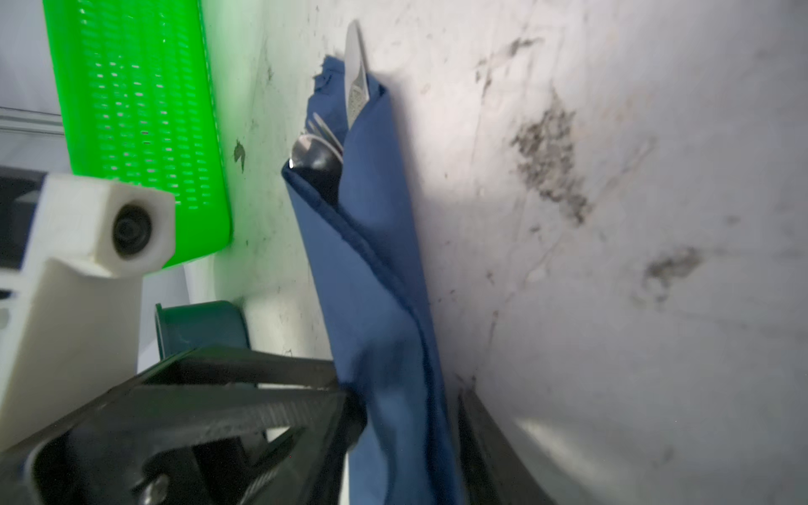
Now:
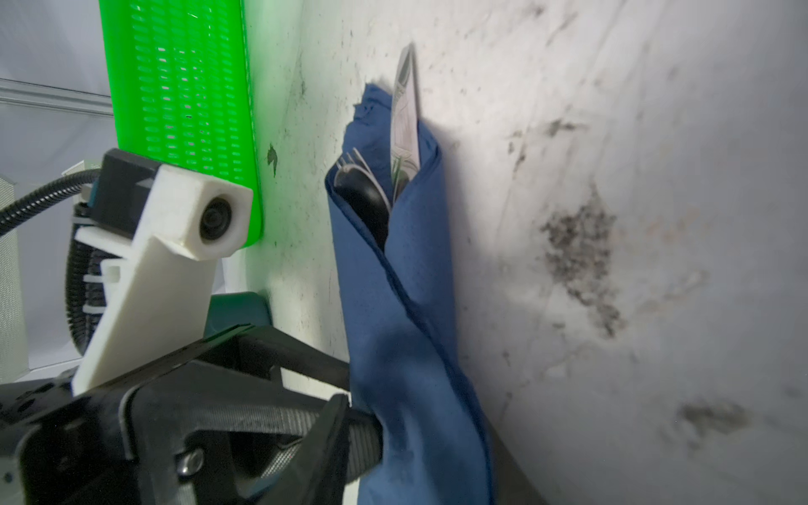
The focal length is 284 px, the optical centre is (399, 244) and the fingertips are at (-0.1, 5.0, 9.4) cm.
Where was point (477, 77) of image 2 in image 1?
[441, 19]
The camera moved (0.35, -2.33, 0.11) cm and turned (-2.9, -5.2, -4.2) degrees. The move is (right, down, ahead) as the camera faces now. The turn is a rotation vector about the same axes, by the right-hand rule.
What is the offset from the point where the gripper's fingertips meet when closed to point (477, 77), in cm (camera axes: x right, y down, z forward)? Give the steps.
Same point in image 1: (441, 19)
Lens distortion: small
With the camera's turn undone = (441, 19) rotated by (2.9, 5.2, 4.2) degrees = (488, -6)
Shift in y = -6 - 77 = -83 px
Pixels from centre = -6 - 244 = -250 px
Depth = (focal length × move down - pixels from centre × move ahead) / shift = (284 × (-2.33) - (-250) × 0.11) / (-83) = (-661.72 - (-27.5)) / (-83) = -634.22 / (-83) = 7.6 cm
Right of the camera ≈ 2.1 cm
Down from the camera ≈ -4.2 cm
Offset = (right, down, depth) - fingertips = (2.1, -4.2, 7.6) - (-0.1, 5.0, 9.4) = (2.2, -9.2, -1.8) cm
If I closed now, would that point be between the fingertips? no
